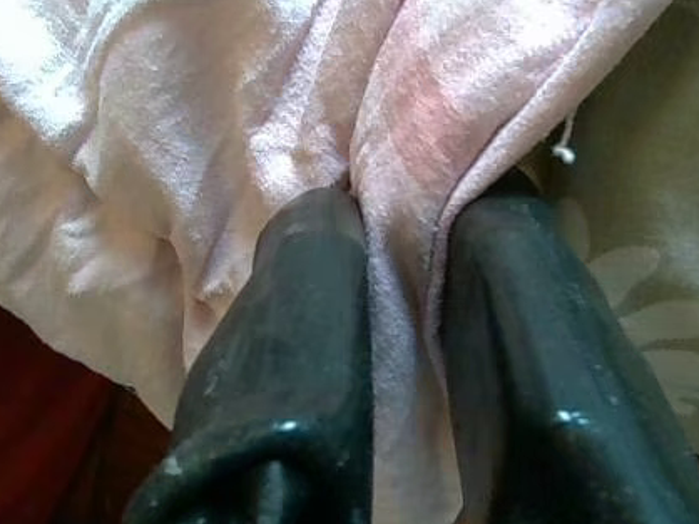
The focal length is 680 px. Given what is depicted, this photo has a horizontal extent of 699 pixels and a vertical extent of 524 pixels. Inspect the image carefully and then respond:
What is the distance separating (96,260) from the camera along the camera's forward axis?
147mm

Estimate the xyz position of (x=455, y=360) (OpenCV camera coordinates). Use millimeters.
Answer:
(12, 12, 78)

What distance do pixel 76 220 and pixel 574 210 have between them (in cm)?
10.5

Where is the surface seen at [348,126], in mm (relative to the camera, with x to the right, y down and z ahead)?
(0, -20, 98)

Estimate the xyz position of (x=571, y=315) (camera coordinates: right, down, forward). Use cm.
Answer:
(2.1, 0.5, 6.1)

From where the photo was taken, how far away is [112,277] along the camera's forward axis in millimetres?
145

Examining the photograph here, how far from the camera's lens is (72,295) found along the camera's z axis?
15.5cm

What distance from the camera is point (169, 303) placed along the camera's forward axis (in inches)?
5.67

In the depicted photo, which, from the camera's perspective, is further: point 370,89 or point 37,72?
point 37,72

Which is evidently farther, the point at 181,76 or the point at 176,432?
the point at 181,76

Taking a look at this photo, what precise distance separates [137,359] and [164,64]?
75mm

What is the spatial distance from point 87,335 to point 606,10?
5.42 inches

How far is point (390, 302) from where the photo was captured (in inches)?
3.33

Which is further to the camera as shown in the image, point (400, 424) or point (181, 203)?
point (181, 203)

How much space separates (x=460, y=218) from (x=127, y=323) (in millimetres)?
99

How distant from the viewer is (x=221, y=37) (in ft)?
0.35

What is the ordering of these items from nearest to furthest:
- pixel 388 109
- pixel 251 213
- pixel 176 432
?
pixel 176 432 → pixel 388 109 → pixel 251 213

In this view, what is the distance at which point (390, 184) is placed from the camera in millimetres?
85

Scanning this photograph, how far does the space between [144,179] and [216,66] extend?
0.082ft

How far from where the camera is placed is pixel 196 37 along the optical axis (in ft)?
0.35

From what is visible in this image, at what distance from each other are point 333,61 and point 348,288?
0.05 meters

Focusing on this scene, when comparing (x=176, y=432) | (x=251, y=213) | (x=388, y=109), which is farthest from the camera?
(x=251, y=213)

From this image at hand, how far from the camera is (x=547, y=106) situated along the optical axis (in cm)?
7.7
